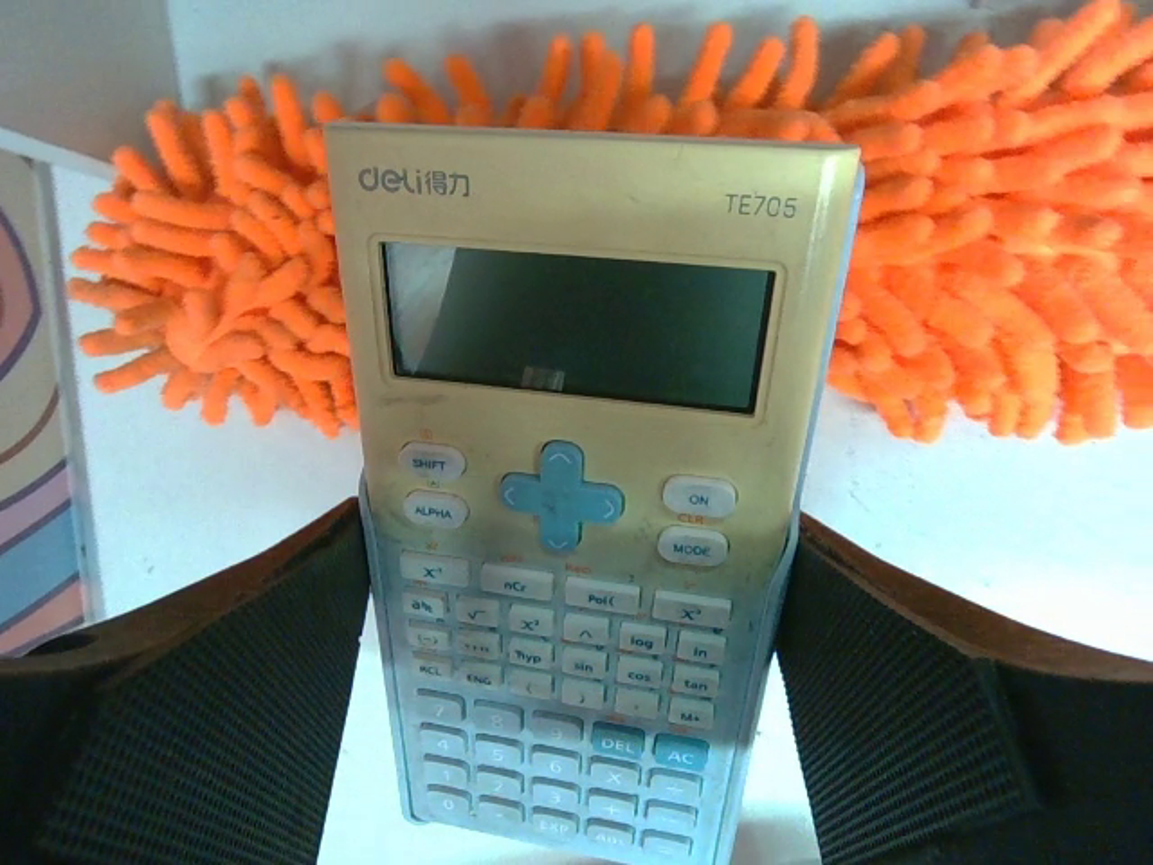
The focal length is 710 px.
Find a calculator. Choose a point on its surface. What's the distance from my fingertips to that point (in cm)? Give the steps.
Where the fingertips would meet: pixel (568, 516), depth ≈ 14.9 cm
Calculator: pixel (590, 316), depth ≈ 10.7 cm
Forward = object depth − fingertip depth = 10.7 − 14.9 = -4.2 cm
Right of the fingertips ≈ 0.4 cm
Down from the fingertips ≈ -3.5 cm
Straight-line distance = √(forward² + right² + down²) = √((-4.2)² + 0.4² + (-3.5)²) = 5.5 cm
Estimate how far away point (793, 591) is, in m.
0.125
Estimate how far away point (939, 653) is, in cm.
7.6
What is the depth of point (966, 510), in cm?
19.0
